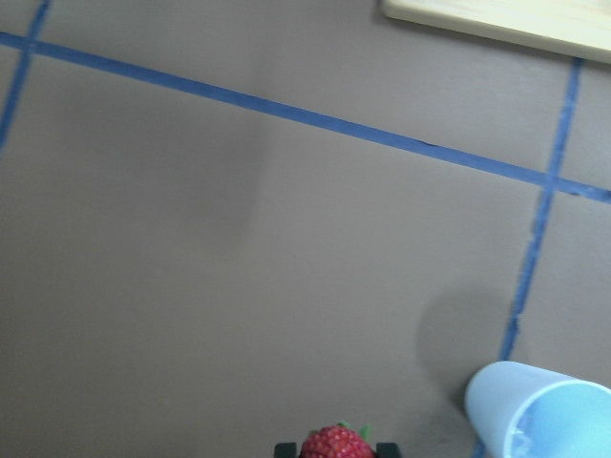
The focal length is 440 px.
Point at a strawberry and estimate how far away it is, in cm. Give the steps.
Pixel: (336, 441)
Endpoints: (305, 440), (365, 440)
Size in the image = 365 - 305 = 60 px
Actual size: about 2.1 cm
Depth = focal length * actual size / size in the image = 440 * 2.1 / 60 = 15.4 cm
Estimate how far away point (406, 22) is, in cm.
33.3
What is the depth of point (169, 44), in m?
0.327
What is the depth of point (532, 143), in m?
0.333
